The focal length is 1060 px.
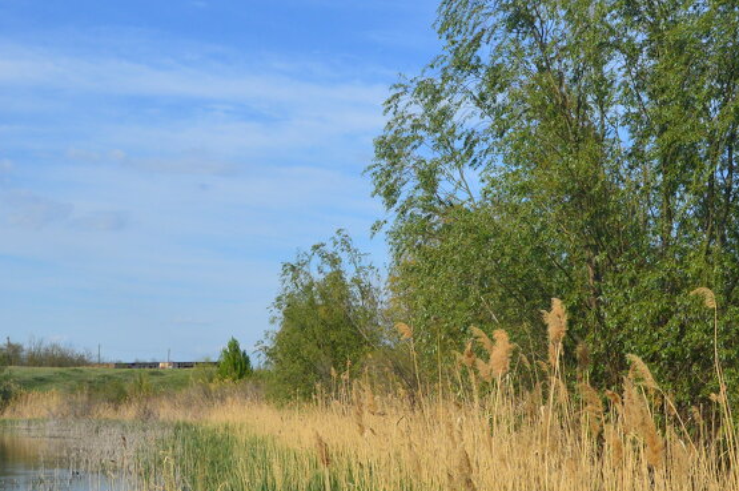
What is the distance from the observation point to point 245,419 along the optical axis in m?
27.6

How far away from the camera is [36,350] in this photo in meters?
79.4

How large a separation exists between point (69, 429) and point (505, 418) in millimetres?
31921

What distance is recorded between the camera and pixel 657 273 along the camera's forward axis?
466 inches

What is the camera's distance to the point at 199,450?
61.9ft

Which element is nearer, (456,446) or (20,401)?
(456,446)

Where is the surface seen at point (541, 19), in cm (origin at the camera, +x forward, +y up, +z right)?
(1615, 348, 265)

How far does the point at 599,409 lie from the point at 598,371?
6.80 metres

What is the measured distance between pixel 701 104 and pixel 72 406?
35918 millimetres

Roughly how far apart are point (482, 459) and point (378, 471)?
1.02m

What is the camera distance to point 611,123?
13613 millimetres

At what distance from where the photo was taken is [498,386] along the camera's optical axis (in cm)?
607

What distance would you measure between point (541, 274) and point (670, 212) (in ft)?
5.87

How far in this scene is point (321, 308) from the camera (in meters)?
25.4

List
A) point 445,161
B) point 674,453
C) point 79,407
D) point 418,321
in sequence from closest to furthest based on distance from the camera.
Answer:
1. point 674,453
2. point 418,321
3. point 445,161
4. point 79,407

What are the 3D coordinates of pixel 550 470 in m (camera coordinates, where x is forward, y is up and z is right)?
(5.25, -1.12, 0.90)

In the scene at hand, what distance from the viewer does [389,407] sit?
9.88 metres

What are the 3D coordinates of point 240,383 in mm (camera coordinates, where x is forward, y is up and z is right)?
(39551, -5075, -4686)

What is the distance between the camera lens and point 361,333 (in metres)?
24.8

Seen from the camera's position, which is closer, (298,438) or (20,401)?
(298,438)

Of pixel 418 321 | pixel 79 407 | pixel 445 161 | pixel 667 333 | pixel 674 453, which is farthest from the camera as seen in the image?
pixel 79 407

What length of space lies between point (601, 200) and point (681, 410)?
2.77 meters
